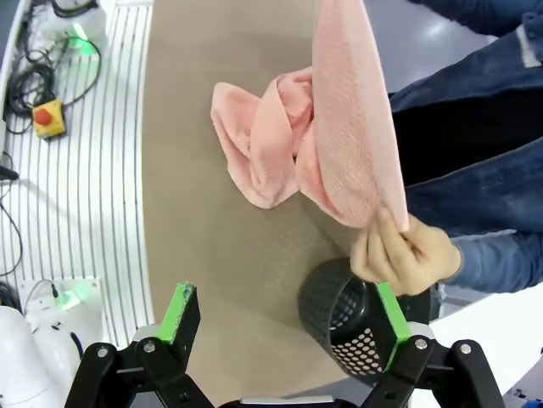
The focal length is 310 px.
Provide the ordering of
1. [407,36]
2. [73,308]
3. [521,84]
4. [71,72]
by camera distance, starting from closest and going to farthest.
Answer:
[521,84] → [73,308] → [71,72] → [407,36]

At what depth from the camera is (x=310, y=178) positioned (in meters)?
0.612

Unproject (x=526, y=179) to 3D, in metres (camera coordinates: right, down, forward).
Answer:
(0.438, -0.052, 0.398)

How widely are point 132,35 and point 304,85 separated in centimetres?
52.5

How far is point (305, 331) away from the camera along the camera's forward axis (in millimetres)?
665

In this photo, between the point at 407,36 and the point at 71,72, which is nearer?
the point at 71,72

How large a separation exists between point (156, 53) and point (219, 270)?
19.53 inches

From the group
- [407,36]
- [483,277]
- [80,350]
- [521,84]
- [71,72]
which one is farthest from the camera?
[407,36]

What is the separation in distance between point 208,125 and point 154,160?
13.4cm

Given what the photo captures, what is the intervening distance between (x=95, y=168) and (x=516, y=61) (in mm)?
947

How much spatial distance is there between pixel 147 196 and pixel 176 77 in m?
0.266

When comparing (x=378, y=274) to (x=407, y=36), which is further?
(x=407, y=36)

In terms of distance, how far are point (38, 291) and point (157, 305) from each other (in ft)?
1.113

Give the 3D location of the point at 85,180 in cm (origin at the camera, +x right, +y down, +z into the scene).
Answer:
(-46.2, -7.3, 65.7)

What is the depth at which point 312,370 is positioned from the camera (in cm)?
66.5

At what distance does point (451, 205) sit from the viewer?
55.5 centimetres

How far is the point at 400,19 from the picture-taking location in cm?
202.2

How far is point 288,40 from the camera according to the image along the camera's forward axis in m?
0.698

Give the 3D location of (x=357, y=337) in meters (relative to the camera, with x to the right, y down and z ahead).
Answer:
(0.200, 0.298, 0.663)

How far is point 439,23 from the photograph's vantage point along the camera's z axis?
218.7 centimetres

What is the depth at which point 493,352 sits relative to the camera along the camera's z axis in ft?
3.034

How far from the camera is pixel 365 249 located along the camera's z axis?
31.6cm

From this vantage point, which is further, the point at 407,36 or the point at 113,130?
the point at 407,36
